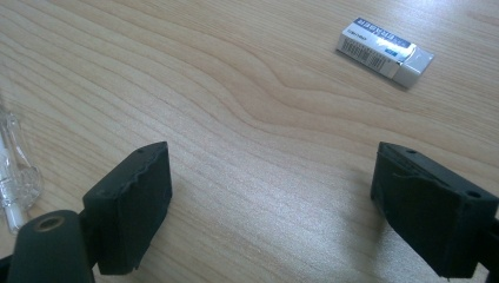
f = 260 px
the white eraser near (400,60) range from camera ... 12.2 centimetres
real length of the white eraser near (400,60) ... 4.4 centimetres
